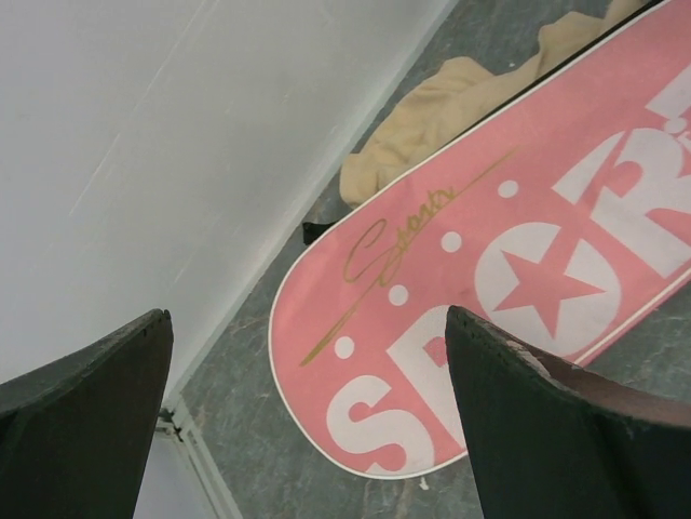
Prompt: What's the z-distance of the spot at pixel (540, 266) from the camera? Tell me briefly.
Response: Maybe 369 millimeters.

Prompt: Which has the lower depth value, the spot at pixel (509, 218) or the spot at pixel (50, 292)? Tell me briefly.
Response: The spot at pixel (509, 218) is in front.

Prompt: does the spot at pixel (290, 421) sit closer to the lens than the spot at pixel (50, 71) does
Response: no

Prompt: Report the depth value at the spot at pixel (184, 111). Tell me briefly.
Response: Estimated at 474 millimeters.

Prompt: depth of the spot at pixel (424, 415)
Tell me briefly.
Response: About 390 millimeters from the camera.

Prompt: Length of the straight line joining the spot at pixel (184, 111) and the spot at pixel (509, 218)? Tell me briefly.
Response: 334 millimeters or so.

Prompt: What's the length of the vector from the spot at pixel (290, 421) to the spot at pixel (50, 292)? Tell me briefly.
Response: 295 millimeters

